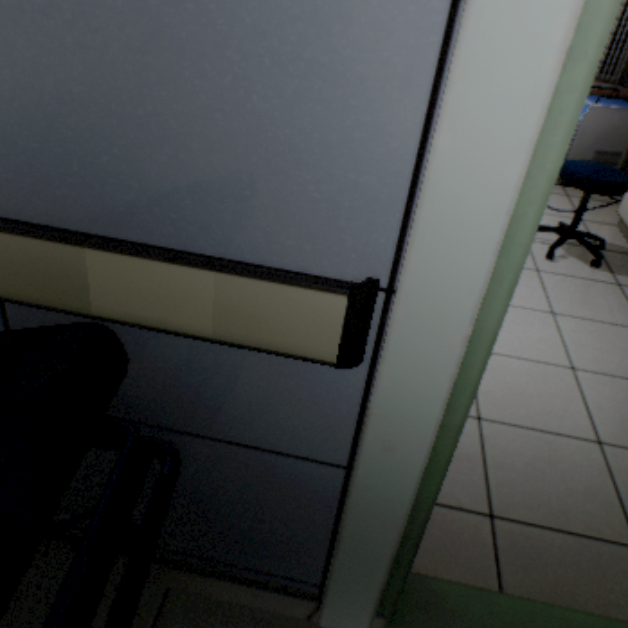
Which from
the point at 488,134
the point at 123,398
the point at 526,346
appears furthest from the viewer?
the point at 526,346

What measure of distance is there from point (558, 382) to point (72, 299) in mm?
2348

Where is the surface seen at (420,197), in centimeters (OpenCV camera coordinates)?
(17, -19, 94)

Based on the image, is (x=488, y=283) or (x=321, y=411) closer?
(x=488, y=283)

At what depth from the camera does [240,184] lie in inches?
39.5

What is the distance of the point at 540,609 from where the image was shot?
1.79 metres

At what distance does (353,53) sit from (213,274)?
1.46 feet

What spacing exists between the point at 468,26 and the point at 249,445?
98 centimetres

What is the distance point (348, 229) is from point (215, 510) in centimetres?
89

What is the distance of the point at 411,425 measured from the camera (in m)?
1.21

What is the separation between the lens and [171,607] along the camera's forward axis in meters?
1.67

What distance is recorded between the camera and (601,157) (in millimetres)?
4972

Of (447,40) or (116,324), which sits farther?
(116,324)

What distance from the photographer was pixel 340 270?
1068mm

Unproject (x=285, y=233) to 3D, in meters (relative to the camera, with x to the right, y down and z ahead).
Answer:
(-0.05, -0.15, 1.04)

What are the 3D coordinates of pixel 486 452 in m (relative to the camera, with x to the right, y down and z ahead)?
(0.68, 0.55, 2.34)

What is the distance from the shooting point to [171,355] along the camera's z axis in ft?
4.08

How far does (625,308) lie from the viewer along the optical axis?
3449mm

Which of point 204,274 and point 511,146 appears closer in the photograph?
point 511,146

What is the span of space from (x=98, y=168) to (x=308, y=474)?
83 cm

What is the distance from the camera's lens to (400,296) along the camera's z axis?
1.04 m

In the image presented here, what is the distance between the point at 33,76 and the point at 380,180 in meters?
0.61

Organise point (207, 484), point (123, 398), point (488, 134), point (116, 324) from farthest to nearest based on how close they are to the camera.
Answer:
point (207, 484), point (123, 398), point (116, 324), point (488, 134)
